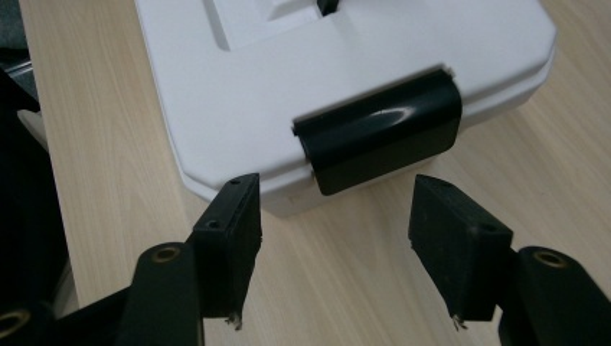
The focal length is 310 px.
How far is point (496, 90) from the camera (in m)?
0.136
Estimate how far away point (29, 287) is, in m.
0.331
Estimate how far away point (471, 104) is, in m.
0.138
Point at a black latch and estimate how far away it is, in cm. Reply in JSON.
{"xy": [394, 129], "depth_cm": 12.9}
